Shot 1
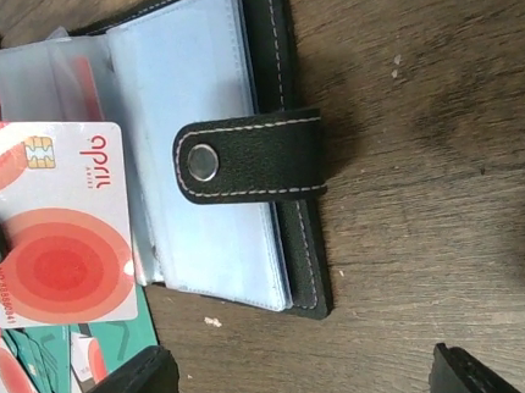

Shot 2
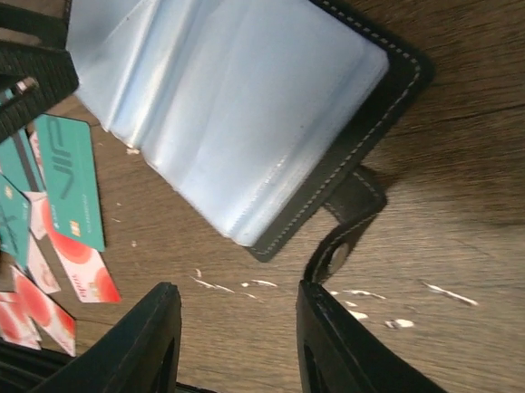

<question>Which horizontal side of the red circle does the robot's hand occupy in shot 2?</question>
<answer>right</answer>
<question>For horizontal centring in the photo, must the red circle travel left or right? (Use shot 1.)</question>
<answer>right</answer>
